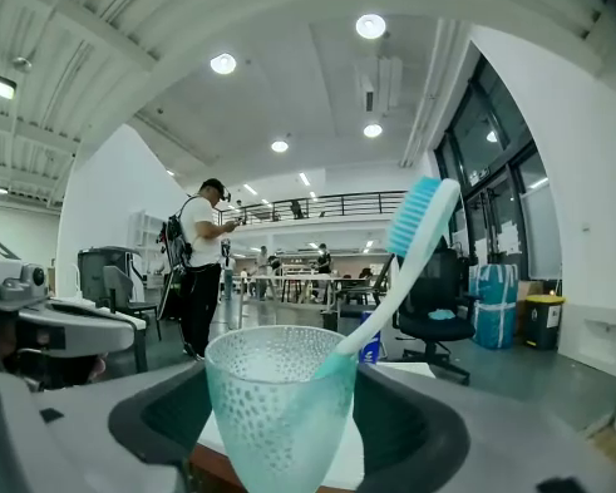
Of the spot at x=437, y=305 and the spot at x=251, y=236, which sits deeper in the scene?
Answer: the spot at x=251, y=236
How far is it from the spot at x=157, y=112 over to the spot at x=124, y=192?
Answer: 11.7 feet
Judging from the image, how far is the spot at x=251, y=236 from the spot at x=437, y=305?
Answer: 20.0 feet
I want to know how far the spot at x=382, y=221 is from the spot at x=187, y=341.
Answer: 18.9 feet
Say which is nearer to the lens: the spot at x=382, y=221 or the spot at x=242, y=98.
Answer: the spot at x=242, y=98
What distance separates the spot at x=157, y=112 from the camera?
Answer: 12.8 feet
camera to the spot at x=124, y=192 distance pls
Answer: 7.7 feet
